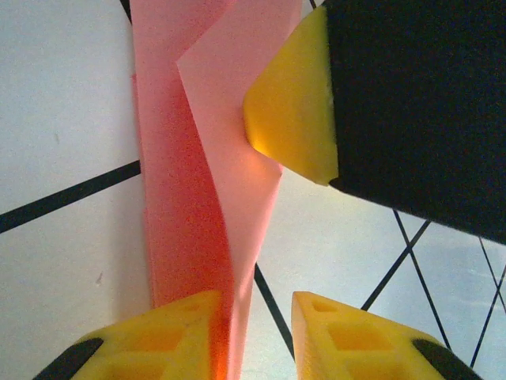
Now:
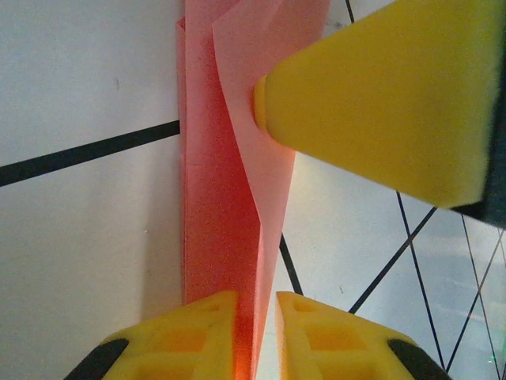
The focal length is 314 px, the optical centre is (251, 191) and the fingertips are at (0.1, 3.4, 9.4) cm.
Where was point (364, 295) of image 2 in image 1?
[368, 304]
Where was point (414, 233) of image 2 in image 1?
[414, 241]
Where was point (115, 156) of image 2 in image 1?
[65, 209]
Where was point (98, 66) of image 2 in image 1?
[35, 125]
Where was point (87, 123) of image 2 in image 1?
[27, 182]
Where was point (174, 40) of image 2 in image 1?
[126, 92]
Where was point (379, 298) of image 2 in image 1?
[384, 306]
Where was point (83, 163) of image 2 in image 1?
[32, 221]
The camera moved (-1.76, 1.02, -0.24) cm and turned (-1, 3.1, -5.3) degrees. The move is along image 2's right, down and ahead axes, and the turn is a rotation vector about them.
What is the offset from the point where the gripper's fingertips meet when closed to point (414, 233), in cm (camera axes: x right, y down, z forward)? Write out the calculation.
Match in image 1: (414, 241)
Lens distortion: small
Corrected for the turn = (414, 241) rotated by (1, -3.1, 5.3) degrees = (388, 248)
Parallax in x = 388 - 414 = -26 px
Pixels from centre = 388 - 251 = 137 px
Depth = (focal length * move right - pixels from centre * move ahead) / parallax = (314 * (-1.76) - 137 * (-0.24)) / (-26) = (-552.64 - (-32.88)) / (-26) = -519.76 / (-26) = 20.0 cm
Right of the camera = (x - centre x) * depth / focal length = (414 - 251) * 20.0 / 314 = 10.4 cm
Down from the camera = (y - centre y) * depth / focal length = (233 - 191) * 20.0 / 314 = 2.7 cm
From the fingertips = (right, down, depth) - fingertips = (10.4, 2.7, 20.0) - (0.1, 3.4, 9.4) = (10.3, -0.7, 10.6) cm
Would closing now pinch that exact spot? no
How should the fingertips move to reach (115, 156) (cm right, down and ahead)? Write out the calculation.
Match in image 1: (65, 209)
Lens distortion: small
Corrected for the turn = (65, 209) rotated by (1, -3.1, 5.3) degrees = (41, 185)
Parallax in x = 41 - 115 = -74 px
Pixels from centre = 41 - 251 = -210 px
Depth = (focal length * move right - pixels from centre * move ahead) / parallax = (314 * (-1.76) - (-210) * (-0.24)) / (-74) = (-552.64 - 50.4) / (-74) = -603.04 / (-74) = 8.1 cm
Right of the camera = (x - centre x) * depth / focal length = (115 - 251) * 8.1 / 314 = -3.5 cm
Down from the camera = (y - centre y) * depth / focal length = (156 - 191) * 8.1 / 314 = -0.9 cm
From the fingertips = (right, down, depth) - fingertips = (-3.5, -0.9, 8.1) - (0.1, 3.4, 9.4) = (-3.6, -4.3, -1.3) cm
Would closing now pinch that exact spot? no
